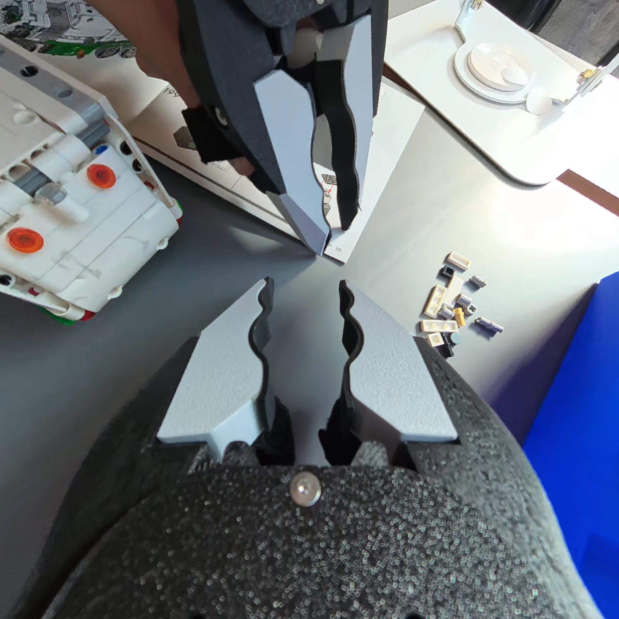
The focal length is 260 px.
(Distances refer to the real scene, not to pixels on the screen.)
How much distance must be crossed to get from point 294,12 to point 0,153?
10.3cm

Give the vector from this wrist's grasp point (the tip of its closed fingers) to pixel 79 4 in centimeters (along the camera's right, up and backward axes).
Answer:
(-20.2, 25.3, -7.6)

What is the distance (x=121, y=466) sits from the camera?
57mm

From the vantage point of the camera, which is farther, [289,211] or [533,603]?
[289,211]

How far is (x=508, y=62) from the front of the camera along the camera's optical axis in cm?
24.5

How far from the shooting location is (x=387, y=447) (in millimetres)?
65

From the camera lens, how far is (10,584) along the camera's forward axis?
0.389 ft

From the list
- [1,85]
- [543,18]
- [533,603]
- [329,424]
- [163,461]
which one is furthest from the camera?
[543,18]

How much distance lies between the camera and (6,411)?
0.139m

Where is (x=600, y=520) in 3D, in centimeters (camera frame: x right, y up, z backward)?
(11.0, -8.0, -9.8)

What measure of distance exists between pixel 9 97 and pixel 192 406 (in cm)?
12.2

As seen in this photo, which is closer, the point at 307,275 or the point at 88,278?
the point at 88,278

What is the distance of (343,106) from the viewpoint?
12.2cm

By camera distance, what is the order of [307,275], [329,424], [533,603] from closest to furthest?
[533,603] < [329,424] < [307,275]

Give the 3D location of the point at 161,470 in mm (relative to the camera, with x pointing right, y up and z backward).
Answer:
(-32, -35, -56)

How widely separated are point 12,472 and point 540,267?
34.9cm

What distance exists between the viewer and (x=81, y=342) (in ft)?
0.499

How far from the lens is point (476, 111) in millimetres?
234

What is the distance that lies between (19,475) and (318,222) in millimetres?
201

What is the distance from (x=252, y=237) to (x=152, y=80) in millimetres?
153

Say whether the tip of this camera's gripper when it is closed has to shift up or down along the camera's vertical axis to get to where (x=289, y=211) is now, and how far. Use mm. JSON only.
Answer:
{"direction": "up", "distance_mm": 34}

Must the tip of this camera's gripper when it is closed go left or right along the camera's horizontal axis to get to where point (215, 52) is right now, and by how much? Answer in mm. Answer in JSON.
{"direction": "left", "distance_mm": 26}

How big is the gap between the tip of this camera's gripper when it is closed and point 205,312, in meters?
0.068

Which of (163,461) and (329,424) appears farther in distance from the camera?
(329,424)

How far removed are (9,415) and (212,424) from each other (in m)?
0.156

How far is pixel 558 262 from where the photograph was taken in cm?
19.8

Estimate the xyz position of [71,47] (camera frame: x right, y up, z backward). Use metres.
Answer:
(-0.192, 0.212, -0.210)
